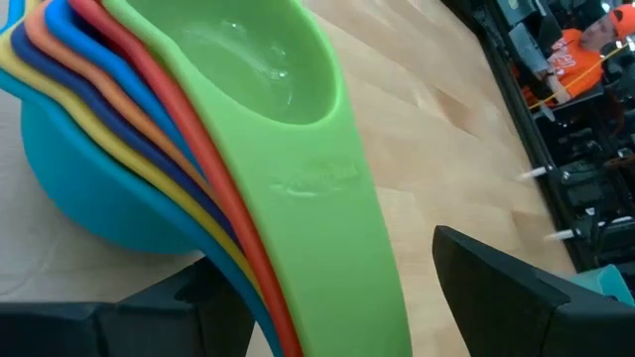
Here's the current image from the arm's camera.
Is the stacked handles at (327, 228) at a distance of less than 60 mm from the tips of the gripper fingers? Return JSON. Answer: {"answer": true}
